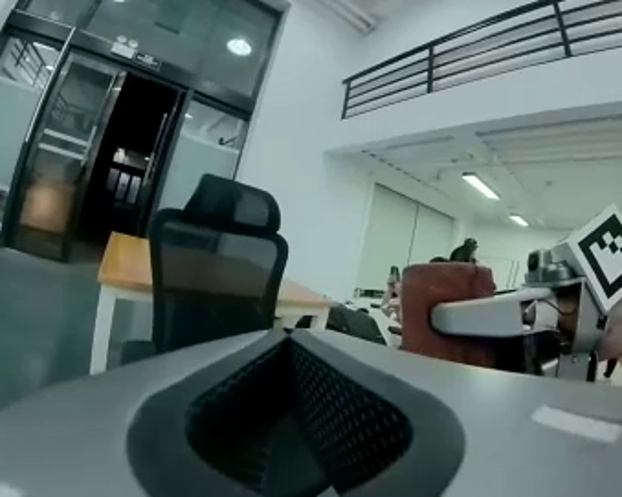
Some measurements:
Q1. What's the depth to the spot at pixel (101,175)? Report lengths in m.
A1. 2.66

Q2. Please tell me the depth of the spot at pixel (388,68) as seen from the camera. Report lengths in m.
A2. 3.35

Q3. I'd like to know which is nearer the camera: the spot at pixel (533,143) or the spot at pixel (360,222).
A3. spot at pixel (533,143)

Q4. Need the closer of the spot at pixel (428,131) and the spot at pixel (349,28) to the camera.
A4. spot at pixel (428,131)

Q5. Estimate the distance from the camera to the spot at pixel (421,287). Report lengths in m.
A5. 0.25

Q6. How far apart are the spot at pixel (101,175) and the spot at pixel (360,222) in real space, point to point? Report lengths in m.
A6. 3.83

